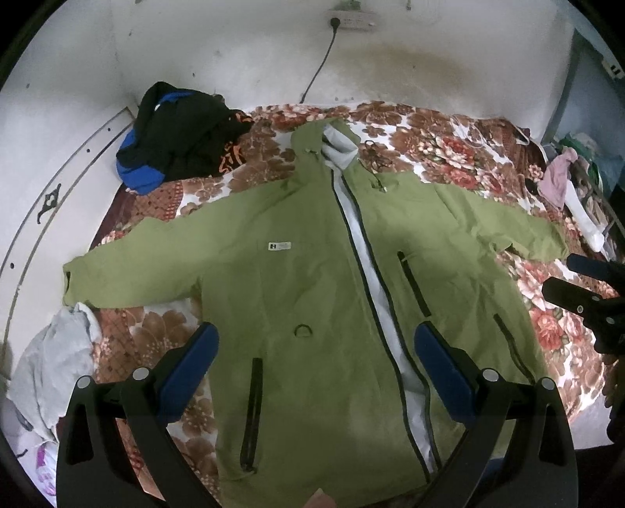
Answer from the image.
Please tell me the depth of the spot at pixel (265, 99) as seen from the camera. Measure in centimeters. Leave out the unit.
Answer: 82.1
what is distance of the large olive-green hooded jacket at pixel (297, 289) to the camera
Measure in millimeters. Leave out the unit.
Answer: 443
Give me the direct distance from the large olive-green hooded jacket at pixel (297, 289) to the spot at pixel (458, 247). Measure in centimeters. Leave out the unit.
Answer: 39.3
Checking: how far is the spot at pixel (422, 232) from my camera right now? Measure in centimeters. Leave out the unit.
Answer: 52.8
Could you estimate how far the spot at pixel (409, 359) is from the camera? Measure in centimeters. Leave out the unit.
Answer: 35.8
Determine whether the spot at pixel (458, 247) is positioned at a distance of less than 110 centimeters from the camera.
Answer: Yes
